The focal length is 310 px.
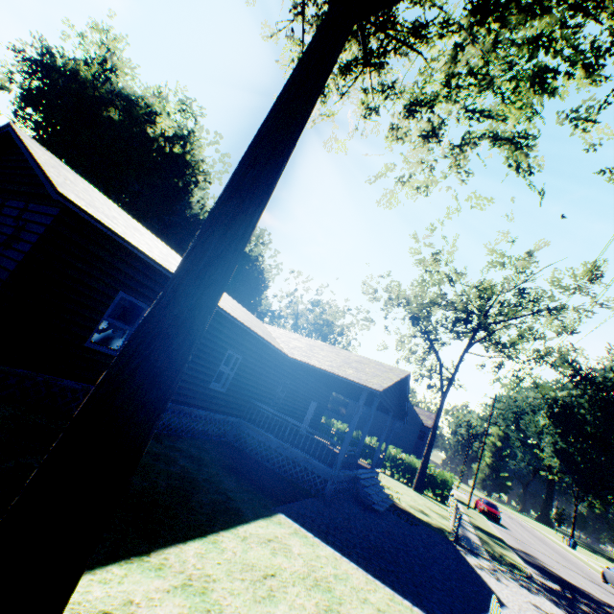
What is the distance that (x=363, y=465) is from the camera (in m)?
18.5

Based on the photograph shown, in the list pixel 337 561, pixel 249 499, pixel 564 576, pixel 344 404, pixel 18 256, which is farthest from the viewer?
pixel 344 404

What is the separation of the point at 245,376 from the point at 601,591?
86.5 ft

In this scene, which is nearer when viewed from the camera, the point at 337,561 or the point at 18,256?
the point at 18,256

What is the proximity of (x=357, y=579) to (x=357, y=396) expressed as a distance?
12.0 m

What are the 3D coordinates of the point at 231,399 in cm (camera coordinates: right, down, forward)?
(-324, 398, 1320)

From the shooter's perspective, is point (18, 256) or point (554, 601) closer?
point (18, 256)

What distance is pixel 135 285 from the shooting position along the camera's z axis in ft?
27.7

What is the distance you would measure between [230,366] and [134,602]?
467 inches

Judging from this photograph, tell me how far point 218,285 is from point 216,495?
21.5 feet

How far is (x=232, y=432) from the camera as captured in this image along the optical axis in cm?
1385

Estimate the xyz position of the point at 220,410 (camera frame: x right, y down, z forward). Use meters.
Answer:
(-3.59, 4.27, 12.71)

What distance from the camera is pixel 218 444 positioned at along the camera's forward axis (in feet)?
41.0

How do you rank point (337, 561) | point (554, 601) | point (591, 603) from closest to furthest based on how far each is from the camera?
point (337, 561) → point (554, 601) → point (591, 603)

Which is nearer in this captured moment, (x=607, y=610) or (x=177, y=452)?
(x=177, y=452)

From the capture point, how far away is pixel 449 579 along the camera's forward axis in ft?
30.2

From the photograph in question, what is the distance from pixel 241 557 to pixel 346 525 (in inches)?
219

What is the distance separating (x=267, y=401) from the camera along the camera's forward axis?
1569 centimetres

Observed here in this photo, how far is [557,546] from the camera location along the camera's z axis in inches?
1405

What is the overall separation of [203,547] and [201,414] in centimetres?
696

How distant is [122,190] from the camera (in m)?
43.7

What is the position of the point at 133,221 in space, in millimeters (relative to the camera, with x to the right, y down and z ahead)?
(-7073, -3507, 12539)

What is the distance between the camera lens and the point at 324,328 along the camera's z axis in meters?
67.4
